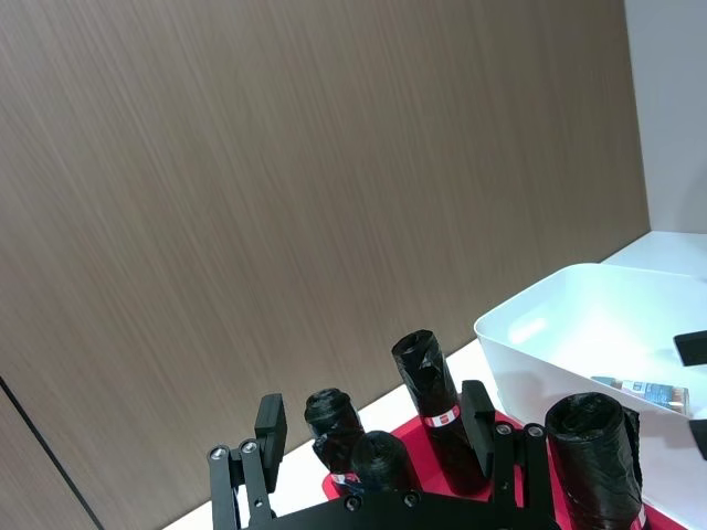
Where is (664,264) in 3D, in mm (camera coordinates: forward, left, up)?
(710, -509, -9)

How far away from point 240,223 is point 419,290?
0.886 ft

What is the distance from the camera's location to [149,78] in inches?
17.84

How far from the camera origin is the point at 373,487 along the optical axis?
27.1 cm

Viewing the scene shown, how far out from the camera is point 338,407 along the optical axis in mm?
360

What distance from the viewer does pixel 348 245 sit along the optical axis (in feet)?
1.876

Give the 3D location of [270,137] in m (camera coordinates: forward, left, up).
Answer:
(0.513, 0.101, 0.143)

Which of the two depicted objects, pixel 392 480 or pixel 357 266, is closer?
pixel 392 480

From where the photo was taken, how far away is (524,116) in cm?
67.0

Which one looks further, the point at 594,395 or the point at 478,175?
the point at 478,175

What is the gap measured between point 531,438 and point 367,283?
0.442m

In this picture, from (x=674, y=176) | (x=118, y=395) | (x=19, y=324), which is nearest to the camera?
(x=19, y=324)

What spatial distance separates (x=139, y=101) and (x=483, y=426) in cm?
46.0

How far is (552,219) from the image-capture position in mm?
722

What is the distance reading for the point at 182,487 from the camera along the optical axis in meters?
0.512

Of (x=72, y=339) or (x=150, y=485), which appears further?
(x=150, y=485)

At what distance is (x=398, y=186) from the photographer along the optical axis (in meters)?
0.593

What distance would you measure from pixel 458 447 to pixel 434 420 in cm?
3.5

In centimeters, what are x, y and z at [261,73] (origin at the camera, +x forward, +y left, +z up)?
(50.0, 10.9, 21.4)

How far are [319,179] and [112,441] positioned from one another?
1.248 ft

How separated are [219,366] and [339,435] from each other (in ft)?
0.729

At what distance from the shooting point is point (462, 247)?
2.137 ft

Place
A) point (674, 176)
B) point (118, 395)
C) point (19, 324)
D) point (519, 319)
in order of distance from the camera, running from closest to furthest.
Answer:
point (19, 324), point (118, 395), point (519, 319), point (674, 176)
